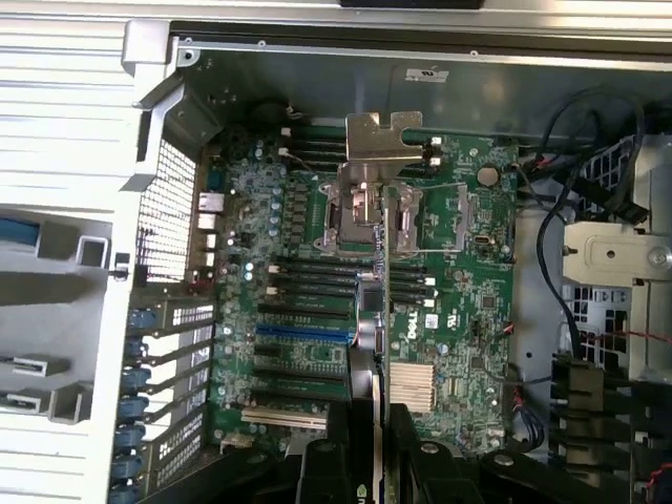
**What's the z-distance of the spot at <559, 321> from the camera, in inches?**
~15.4in

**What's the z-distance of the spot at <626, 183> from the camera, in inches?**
~12.3in

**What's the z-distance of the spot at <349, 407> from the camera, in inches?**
~5.2in

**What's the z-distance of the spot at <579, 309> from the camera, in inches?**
~14.8in

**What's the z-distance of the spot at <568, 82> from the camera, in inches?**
~11.2in

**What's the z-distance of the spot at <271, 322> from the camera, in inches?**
~15.9in

